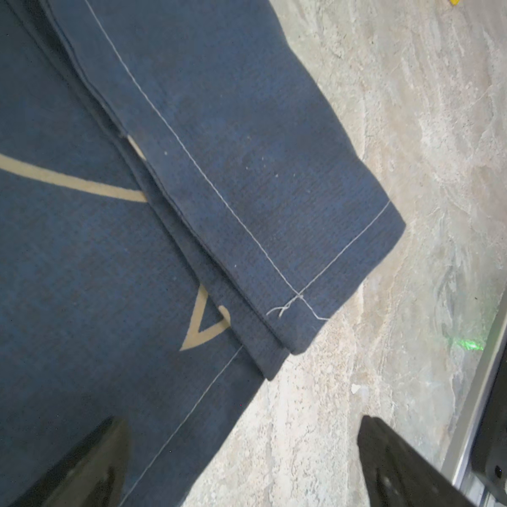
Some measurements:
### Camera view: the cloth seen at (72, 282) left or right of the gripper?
With the gripper as reference, the cloth seen at (72, 282) sits to the left.

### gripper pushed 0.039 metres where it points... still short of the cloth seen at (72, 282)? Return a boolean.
false

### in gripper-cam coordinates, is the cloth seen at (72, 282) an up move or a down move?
In the wrist camera frame, the gripper points at the cloth seen at (72, 282) by going up.

